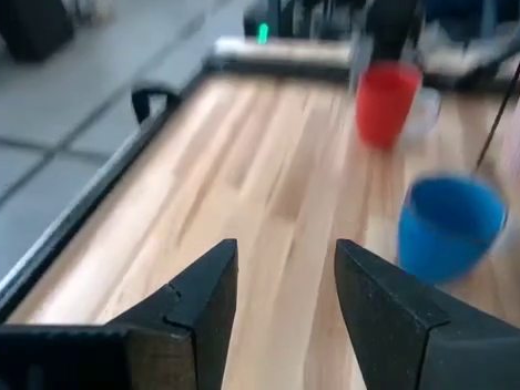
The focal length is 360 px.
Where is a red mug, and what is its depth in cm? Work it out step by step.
Position in the image: (390, 81)
Opposite edges: (356, 98), (413, 110)
Size in pixels = sqrt((413 - 356)^2 + (110 - 98)^2) = 58 px
Actual size ≈ 8.1 cm
Depth = focal length * actual size / size in pixels = 360 * 8.1 / 58 = 50.3 cm
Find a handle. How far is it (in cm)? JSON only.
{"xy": [153, 90], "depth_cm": 66.0}
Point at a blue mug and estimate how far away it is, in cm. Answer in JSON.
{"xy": [454, 208], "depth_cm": 37.4}
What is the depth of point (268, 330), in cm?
36.4
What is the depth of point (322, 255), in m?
0.43
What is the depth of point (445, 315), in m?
0.06
